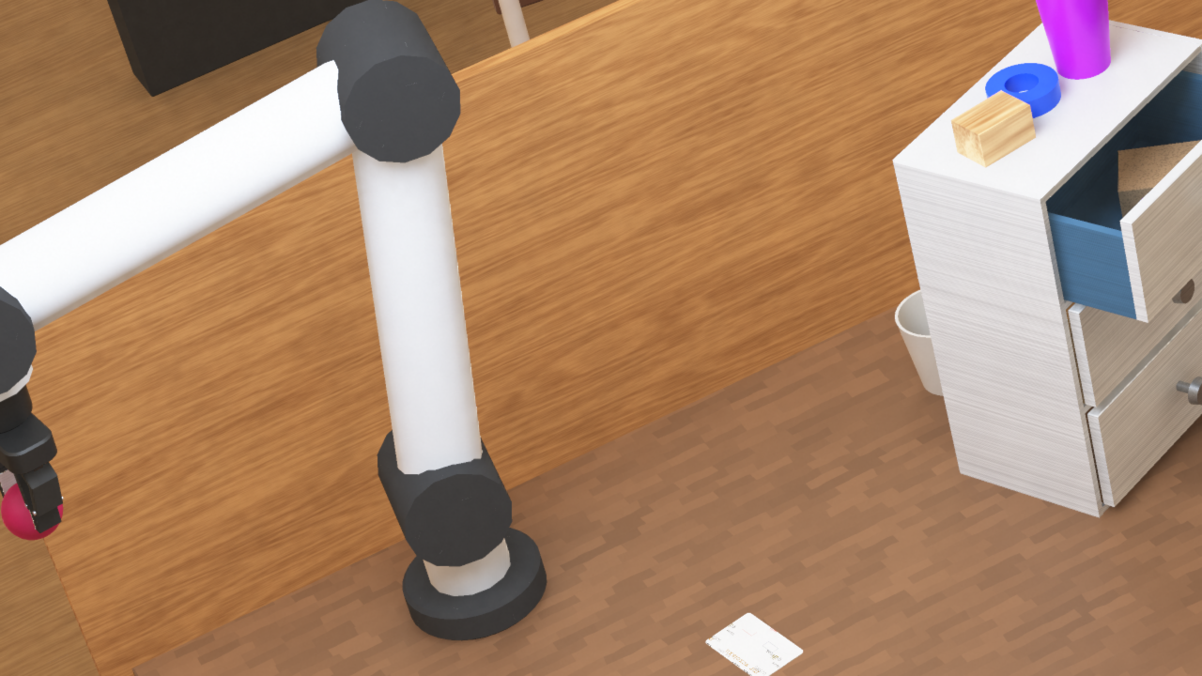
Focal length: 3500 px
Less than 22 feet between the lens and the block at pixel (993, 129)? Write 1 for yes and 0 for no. 1
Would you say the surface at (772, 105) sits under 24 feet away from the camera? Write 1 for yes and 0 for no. 1
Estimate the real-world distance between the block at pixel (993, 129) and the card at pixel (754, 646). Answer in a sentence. The distance is about 2 feet.
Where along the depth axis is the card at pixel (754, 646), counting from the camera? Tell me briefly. Around 11 feet.
